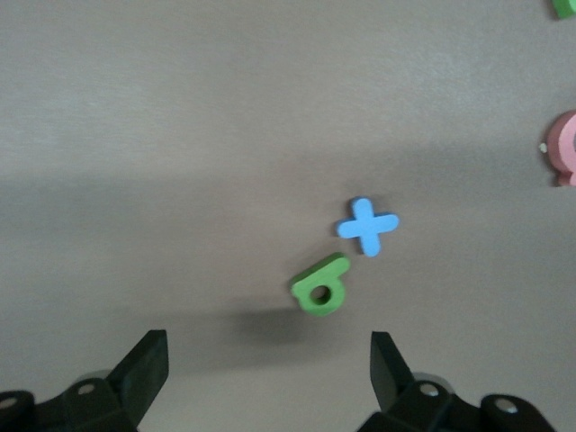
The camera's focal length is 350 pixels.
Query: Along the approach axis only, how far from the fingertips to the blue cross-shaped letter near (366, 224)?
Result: 1.1 centimetres.
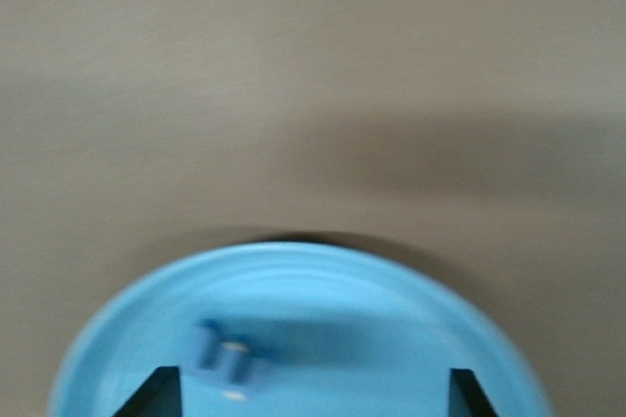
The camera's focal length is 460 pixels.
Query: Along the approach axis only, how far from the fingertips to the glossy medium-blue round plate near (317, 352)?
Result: 2.9 centimetres.
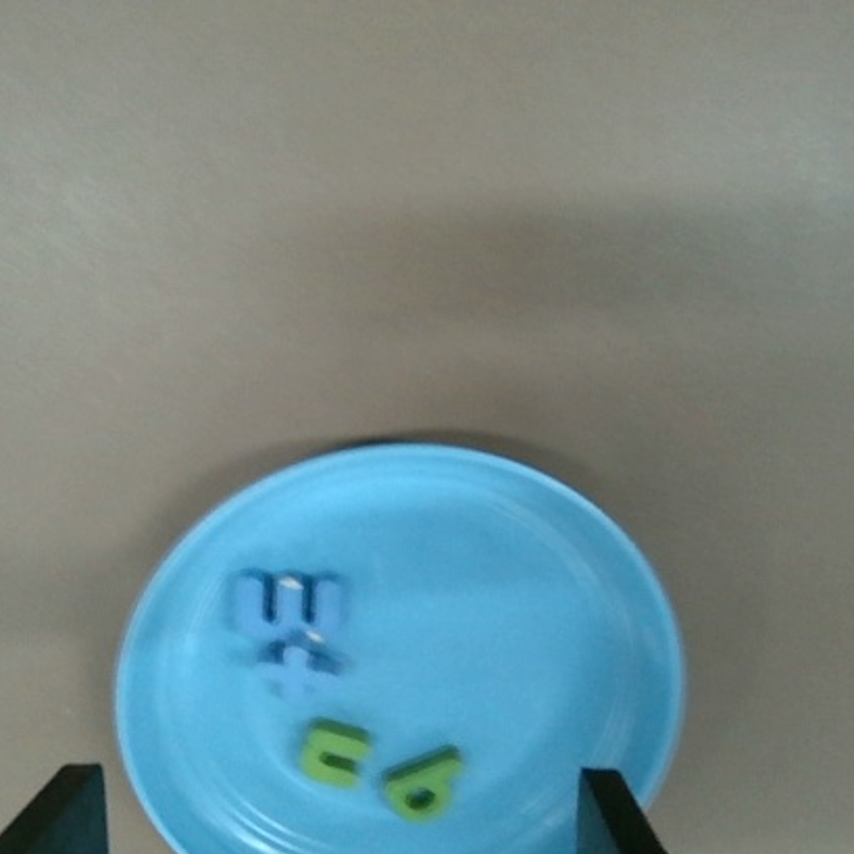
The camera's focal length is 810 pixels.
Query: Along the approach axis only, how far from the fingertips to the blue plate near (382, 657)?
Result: 13.9 centimetres.
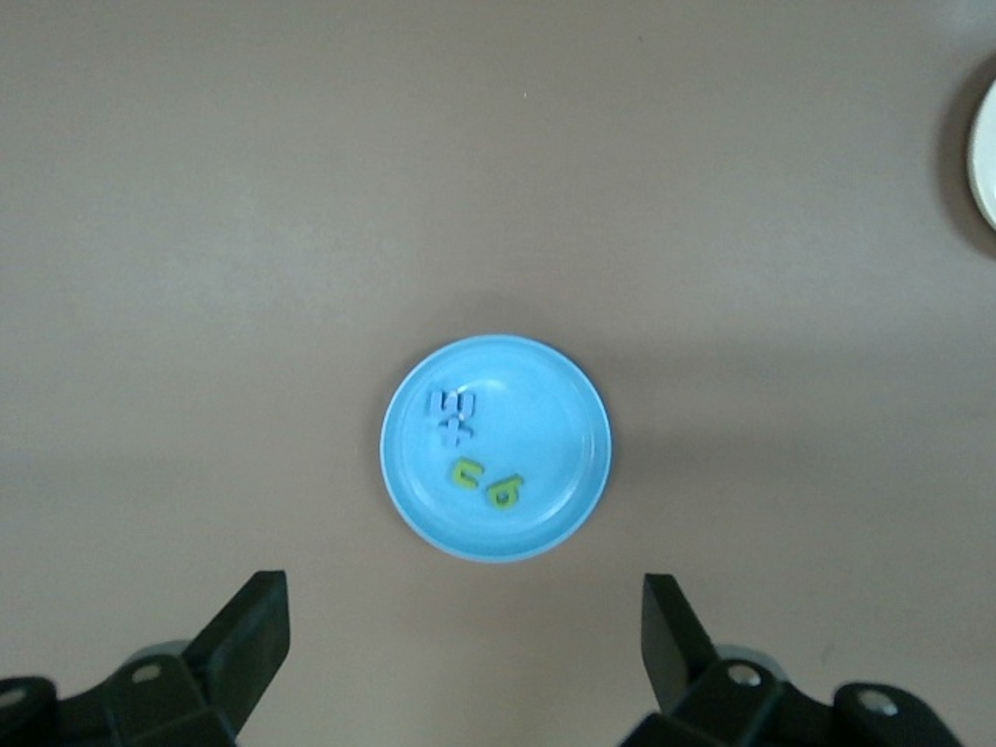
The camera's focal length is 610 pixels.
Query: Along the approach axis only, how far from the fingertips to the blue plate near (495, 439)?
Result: 37.8 centimetres.
